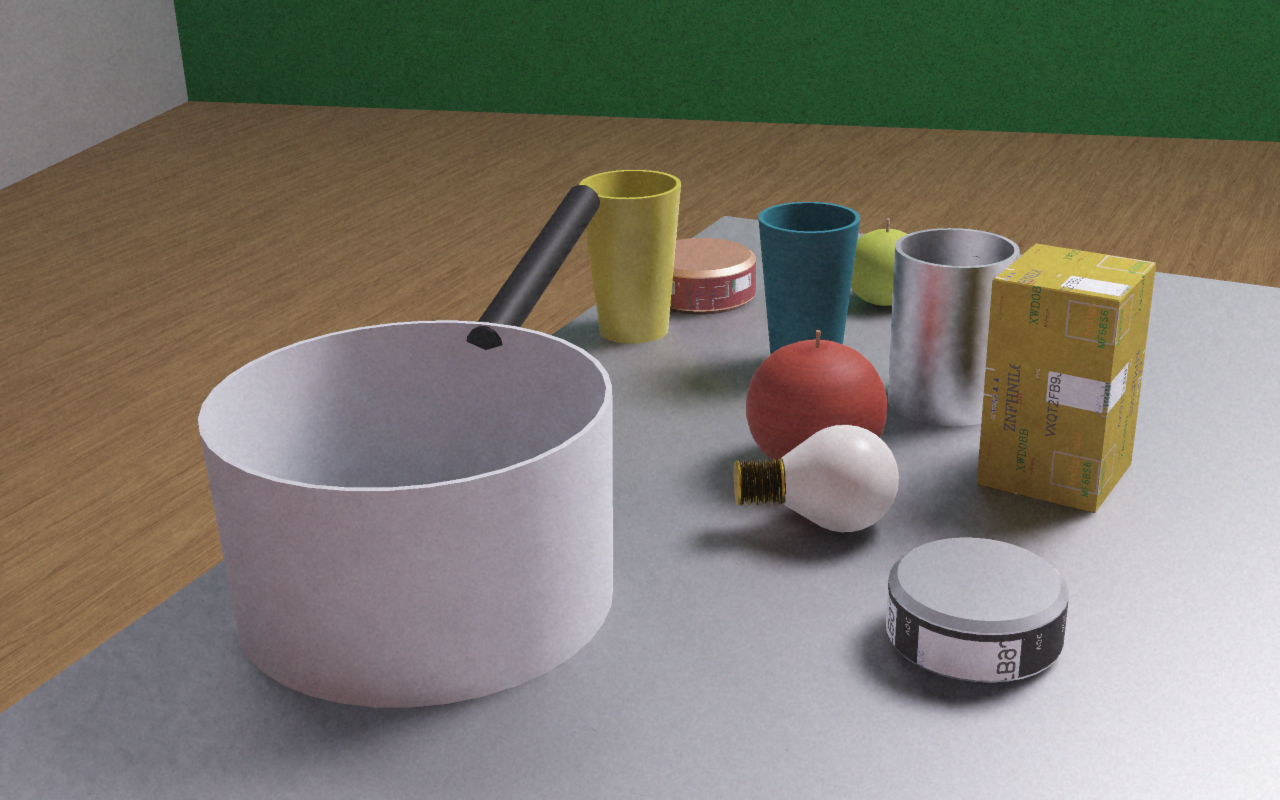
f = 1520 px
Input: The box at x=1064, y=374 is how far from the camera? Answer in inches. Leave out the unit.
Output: 33.0
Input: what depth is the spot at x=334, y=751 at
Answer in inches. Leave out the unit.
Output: 26.7
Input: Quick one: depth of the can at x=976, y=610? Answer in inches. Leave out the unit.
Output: 27.8
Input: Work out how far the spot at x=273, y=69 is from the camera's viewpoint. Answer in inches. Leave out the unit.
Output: 184.3
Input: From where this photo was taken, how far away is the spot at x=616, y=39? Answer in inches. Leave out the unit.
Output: 172.7
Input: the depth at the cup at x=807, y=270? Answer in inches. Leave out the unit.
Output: 39.3
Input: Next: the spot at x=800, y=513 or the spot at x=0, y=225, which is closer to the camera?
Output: spot at x=800, y=513
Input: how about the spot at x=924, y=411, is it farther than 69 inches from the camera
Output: no
